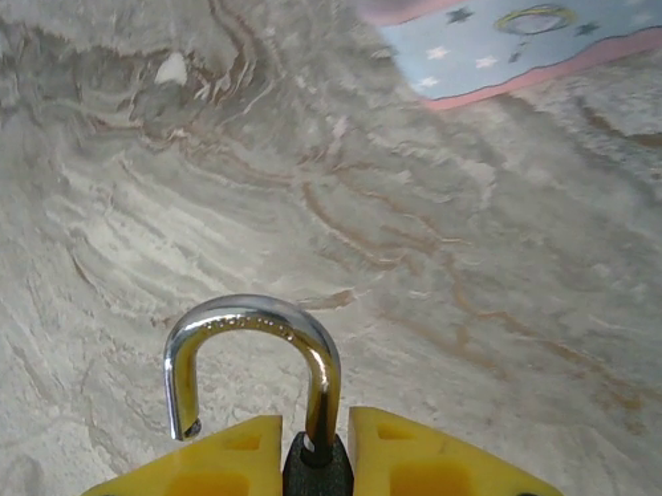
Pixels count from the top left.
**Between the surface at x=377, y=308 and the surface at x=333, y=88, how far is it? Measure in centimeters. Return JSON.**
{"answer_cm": 9.5}

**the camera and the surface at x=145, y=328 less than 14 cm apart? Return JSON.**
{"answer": false}

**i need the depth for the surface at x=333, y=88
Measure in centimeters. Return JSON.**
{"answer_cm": 21.8}

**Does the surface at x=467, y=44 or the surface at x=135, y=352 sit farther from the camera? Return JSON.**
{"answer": "surface at x=135, y=352"}

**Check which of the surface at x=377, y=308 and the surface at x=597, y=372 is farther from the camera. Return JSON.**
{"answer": "surface at x=377, y=308"}

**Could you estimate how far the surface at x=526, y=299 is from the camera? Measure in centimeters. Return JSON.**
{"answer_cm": 17.1}

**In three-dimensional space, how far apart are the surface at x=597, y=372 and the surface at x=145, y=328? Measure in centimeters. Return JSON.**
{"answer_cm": 18.1}

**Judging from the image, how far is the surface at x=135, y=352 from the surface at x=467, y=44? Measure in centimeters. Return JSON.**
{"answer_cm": 18.6}

